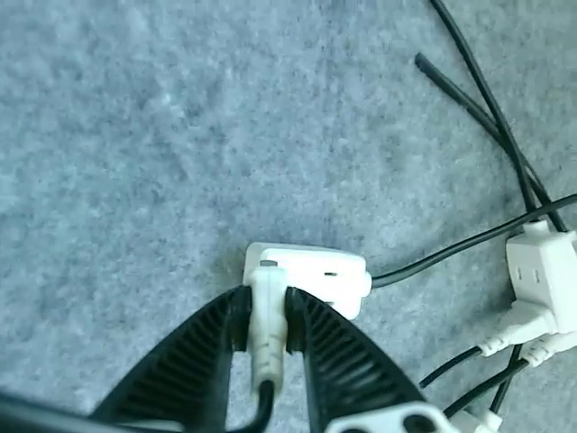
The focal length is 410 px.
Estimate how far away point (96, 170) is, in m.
0.148
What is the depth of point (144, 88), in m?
0.150
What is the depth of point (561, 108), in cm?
22.7
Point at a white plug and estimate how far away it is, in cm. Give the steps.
Pixel: (335, 275)
Opposite edges: (247, 251), (368, 292)
Size in pixels = sqrt((368 - 247)**2 + (292 - 251)**2) = 128 px
Actual size ~ 5.6 cm
Depth = focal length * actual size / size in pixels = 410 * 5.6 / 128 = 17.9 cm
